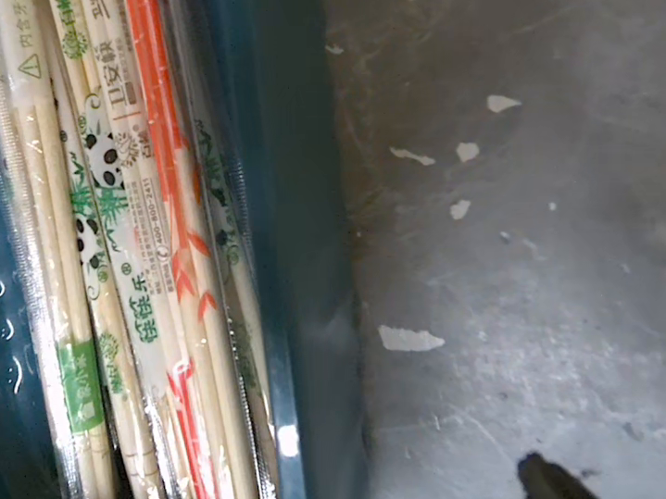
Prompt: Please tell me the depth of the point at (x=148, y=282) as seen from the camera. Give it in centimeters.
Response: 17.4 cm.

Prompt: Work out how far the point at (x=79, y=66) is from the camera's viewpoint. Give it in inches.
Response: That's 6.6 in.

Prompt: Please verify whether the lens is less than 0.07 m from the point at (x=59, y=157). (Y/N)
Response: N

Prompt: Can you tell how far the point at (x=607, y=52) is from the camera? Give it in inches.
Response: 5.6 in, roughly.

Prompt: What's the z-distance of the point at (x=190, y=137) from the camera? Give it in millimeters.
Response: Approximately 161 mm.

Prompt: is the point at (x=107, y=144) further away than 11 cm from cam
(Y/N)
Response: Y

